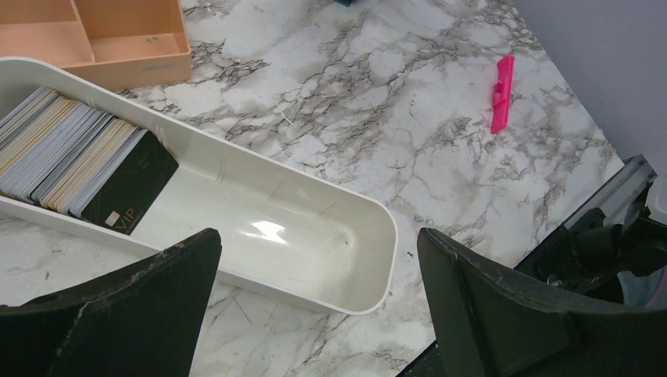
[request] How distant is the white tray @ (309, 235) from the gripper fingertips? Roughly is fine.
[reply] 21 cm
